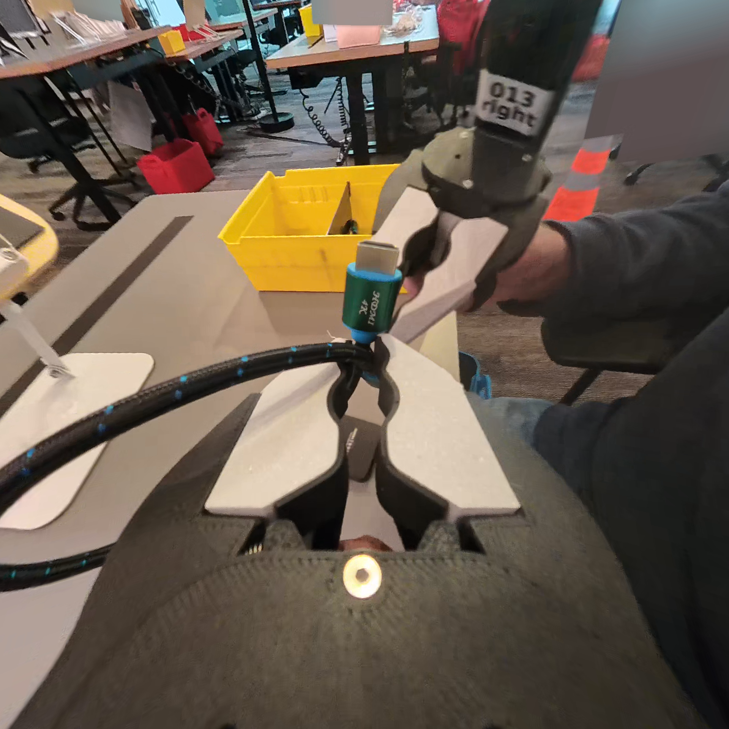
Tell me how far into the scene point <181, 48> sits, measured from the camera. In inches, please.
Around 94.1 inches

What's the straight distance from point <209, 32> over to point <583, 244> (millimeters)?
Around 4025 millimeters

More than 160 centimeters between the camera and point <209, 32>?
Yes

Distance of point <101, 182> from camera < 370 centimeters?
Yes

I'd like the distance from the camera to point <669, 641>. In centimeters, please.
Around 17.9 centimeters

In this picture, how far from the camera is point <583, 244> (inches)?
Around 9.9 inches

